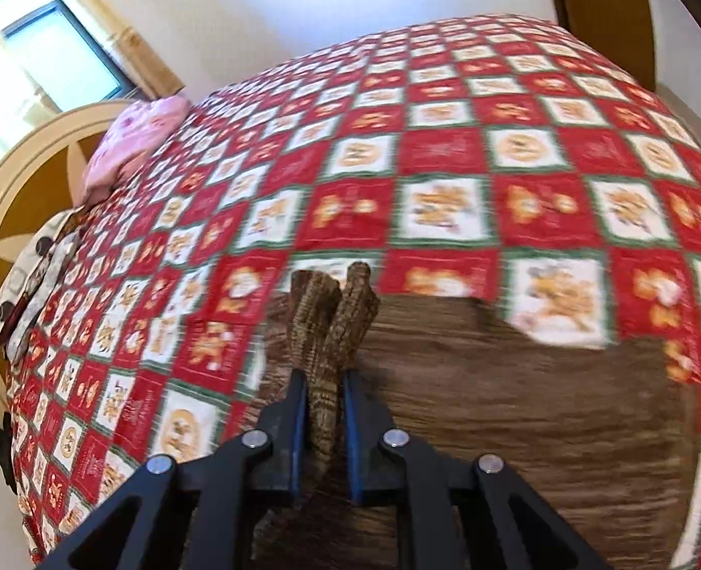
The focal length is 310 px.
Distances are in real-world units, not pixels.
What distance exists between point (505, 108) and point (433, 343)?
13.13 inches

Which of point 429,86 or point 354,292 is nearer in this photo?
point 354,292

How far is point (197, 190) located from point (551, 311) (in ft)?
1.858

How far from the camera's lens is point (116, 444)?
237mm

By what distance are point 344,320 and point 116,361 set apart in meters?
0.392

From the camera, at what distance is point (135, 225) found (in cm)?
54.4

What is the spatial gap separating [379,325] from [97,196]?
129.1cm

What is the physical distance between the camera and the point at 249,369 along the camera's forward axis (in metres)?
0.237

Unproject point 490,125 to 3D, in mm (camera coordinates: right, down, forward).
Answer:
(170, -189, 310)

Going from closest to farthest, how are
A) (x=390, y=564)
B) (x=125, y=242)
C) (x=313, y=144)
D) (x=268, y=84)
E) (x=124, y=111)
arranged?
1. (x=390, y=564)
2. (x=313, y=144)
3. (x=125, y=242)
4. (x=268, y=84)
5. (x=124, y=111)

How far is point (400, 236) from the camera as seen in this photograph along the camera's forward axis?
26.4 cm

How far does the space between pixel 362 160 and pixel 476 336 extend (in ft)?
0.791

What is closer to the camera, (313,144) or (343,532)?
(343,532)

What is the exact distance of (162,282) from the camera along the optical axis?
0.375 m

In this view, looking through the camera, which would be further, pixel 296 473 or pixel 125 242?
pixel 125 242

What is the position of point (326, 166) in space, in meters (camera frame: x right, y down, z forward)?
(-0.027, -0.143, 0.355)

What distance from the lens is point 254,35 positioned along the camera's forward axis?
1.452 metres

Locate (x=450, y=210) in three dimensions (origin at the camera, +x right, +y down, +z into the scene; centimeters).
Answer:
(8.9, -6.6, 26.1)

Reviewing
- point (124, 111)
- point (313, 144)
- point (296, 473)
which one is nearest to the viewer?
point (296, 473)

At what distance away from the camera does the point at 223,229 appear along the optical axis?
1.232 feet

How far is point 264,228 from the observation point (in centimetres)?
33.0

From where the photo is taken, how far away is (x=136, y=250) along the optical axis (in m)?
0.483

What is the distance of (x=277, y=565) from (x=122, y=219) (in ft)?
2.672
